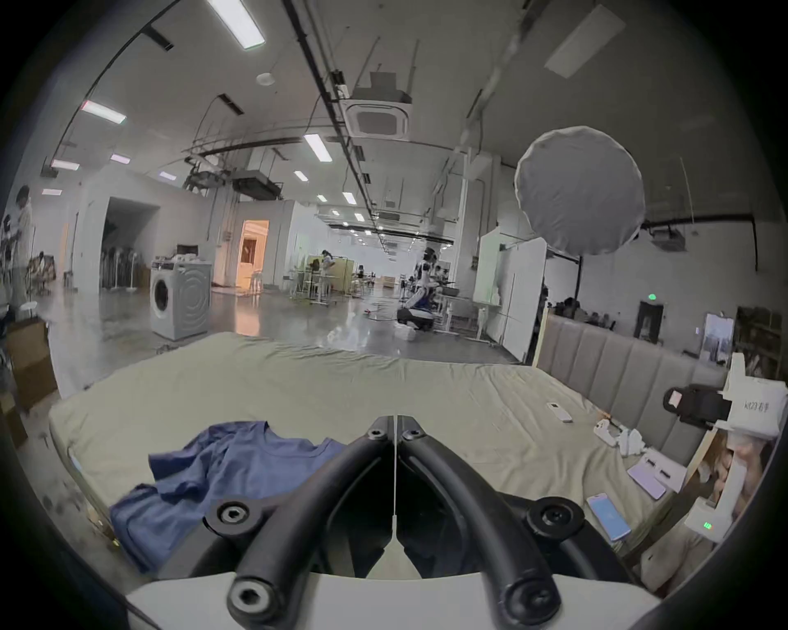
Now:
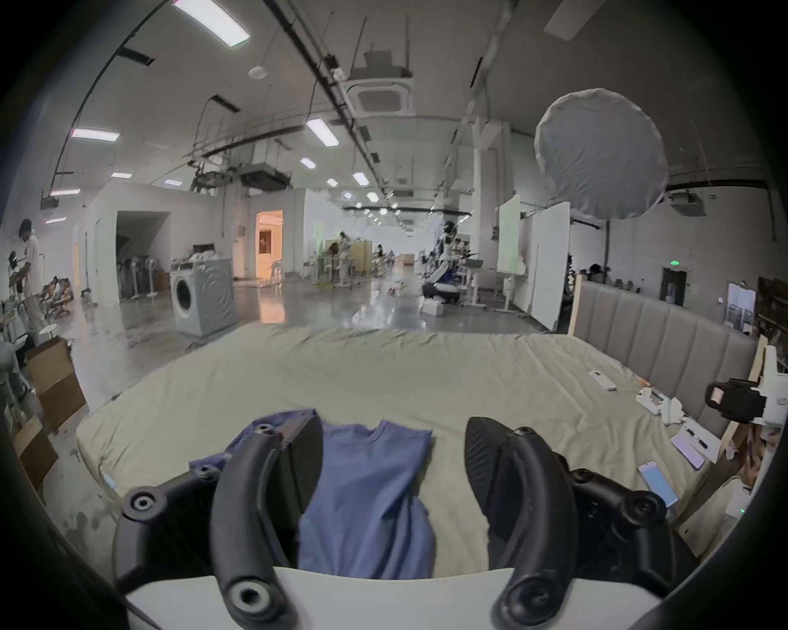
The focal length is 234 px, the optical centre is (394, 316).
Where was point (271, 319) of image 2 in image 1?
[245, 330]
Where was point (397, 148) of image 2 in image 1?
[388, 171]
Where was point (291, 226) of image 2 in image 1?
[276, 237]
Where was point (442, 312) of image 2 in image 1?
[413, 338]
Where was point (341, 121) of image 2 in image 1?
[338, 138]
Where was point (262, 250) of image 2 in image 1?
[245, 258]
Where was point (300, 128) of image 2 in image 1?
[298, 140]
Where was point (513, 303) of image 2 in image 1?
[486, 333]
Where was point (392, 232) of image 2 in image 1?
[375, 254]
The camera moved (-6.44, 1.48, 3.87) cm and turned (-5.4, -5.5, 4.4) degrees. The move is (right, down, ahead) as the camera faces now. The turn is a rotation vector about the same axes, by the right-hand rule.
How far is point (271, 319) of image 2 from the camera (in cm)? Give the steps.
In image 1: (245, 330)
Lens distortion: too large to triangulate
Depth ≈ 289.8 cm
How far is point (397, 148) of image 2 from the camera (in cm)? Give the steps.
In image 1: (388, 171)
Lens distortion: too large to triangulate
Depth ≈ 671.2 cm
